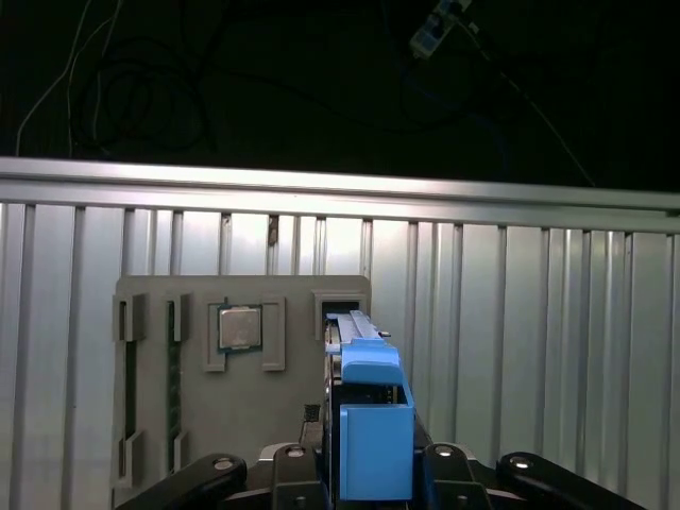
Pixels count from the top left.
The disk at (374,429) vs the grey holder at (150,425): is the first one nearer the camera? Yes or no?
Yes.
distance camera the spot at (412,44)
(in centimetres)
Around 118.7 centimetres.
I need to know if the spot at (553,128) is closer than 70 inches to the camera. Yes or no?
Yes.
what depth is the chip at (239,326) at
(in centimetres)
Around 33.6 centimetres.
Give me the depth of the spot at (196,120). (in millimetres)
Around 1136 millimetres.
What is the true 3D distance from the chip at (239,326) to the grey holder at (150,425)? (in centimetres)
Around 10.9 centimetres.
